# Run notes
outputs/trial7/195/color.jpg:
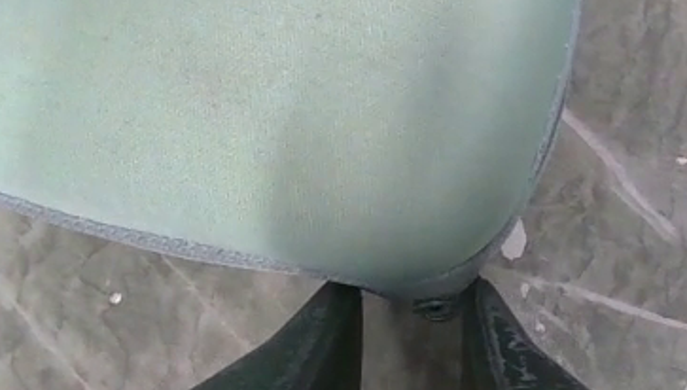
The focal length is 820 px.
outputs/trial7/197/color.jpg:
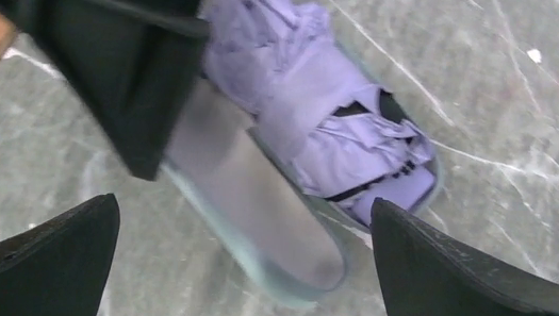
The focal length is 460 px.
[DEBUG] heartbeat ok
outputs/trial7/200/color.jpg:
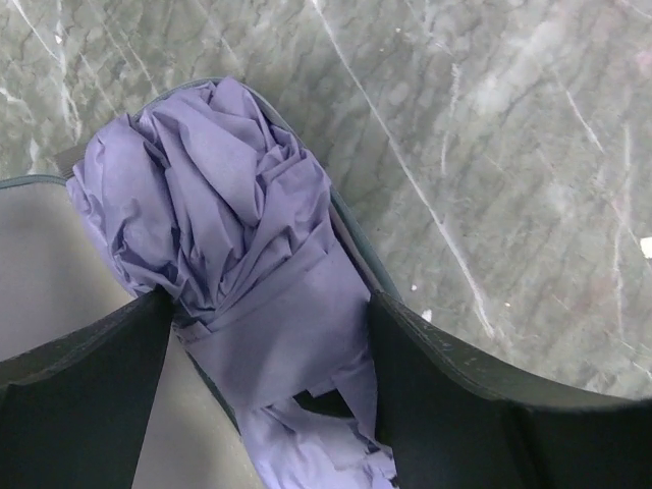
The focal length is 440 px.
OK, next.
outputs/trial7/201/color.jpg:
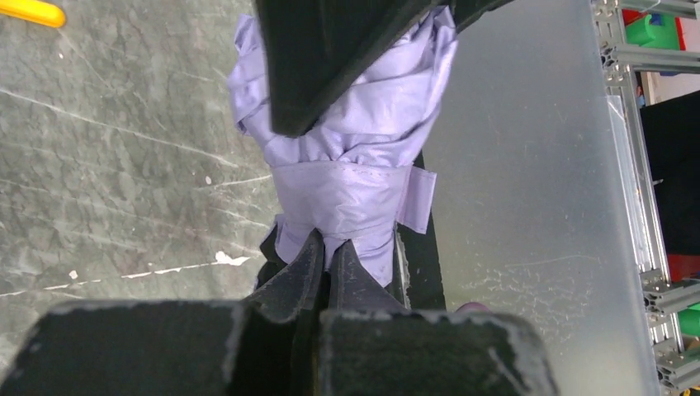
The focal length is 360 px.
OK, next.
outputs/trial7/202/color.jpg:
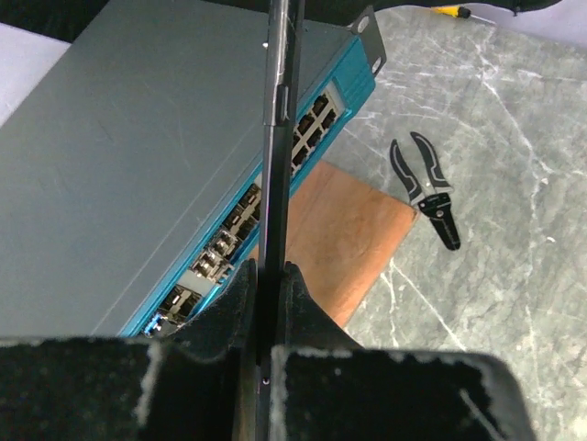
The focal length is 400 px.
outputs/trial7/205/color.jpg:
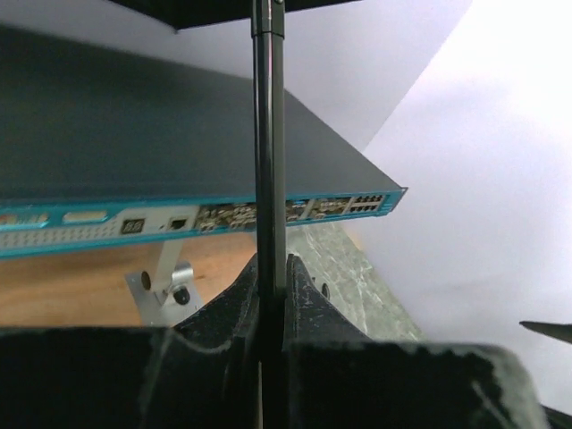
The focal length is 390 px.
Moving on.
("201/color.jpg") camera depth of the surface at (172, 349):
3 centimetres
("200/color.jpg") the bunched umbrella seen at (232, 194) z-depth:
12 centimetres
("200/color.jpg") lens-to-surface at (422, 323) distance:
11 centimetres
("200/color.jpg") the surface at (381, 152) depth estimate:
19 centimetres
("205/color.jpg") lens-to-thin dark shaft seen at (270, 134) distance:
10 centimetres
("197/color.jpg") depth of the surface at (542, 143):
32 centimetres
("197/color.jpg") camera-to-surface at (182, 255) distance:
30 centimetres
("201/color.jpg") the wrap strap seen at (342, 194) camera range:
13 centimetres
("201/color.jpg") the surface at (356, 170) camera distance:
13 centimetres
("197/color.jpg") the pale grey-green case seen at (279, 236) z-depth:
30 centimetres
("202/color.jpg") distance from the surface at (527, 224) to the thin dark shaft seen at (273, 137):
45 centimetres
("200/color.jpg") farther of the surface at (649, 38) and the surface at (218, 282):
the surface at (649, 38)
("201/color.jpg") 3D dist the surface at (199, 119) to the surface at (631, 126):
69 centimetres
